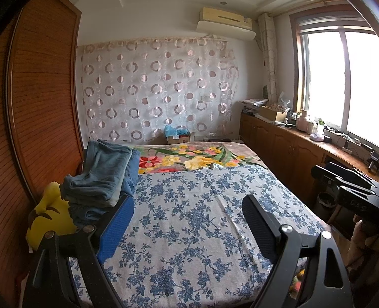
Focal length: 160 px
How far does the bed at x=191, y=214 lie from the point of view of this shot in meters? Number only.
0.39

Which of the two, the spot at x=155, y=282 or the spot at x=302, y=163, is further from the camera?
spot at x=302, y=163

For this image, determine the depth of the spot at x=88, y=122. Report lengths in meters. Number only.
1.85

